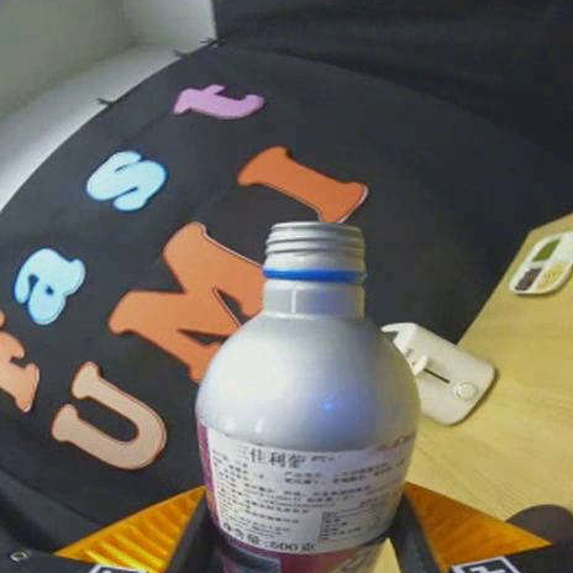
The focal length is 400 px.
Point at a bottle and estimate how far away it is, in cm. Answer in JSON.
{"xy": [308, 430], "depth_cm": 9.2}
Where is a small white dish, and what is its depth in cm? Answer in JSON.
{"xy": [548, 262], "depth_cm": 50.5}
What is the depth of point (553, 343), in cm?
43.4
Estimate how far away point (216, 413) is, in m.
0.102
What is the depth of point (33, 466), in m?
1.048
